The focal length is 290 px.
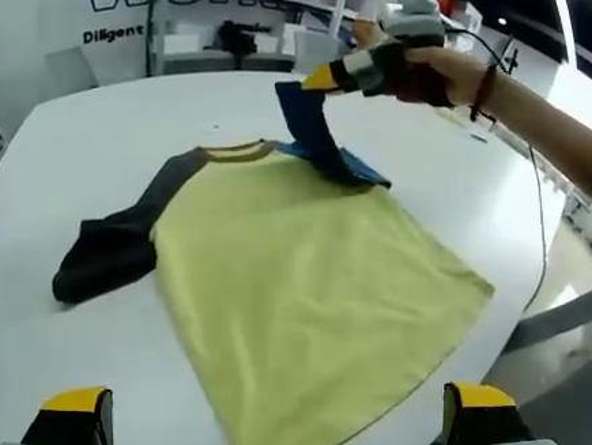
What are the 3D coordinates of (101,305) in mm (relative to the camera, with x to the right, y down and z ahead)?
(-175, 70, 209)

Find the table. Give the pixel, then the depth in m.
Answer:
(106,138), 0.456 m

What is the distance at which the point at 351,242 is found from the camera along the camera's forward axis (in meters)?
0.34

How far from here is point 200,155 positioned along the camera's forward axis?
42.3cm

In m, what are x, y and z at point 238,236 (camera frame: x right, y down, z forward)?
(-0.062, 0.014, 0.308)

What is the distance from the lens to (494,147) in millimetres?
1215

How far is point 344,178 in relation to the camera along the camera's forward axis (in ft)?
1.49

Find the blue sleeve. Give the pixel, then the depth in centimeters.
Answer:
(313, 134), 40.5 centimeters

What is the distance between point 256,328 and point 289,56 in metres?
2.46

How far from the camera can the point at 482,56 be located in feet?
11.35

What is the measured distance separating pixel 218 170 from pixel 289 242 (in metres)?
0.17

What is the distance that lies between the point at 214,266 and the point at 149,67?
2603 millimetres

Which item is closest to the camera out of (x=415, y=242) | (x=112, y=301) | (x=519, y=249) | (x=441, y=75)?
(x=112, y=301)

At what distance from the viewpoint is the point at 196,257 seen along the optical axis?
0.889 ft

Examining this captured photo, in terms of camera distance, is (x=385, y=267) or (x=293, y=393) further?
(x=385, y=267)

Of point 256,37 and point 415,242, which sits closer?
point 415,242

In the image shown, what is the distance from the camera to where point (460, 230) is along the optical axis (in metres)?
0.43

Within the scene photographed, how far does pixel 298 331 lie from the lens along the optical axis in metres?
0.23

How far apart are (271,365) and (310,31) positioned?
2.61m
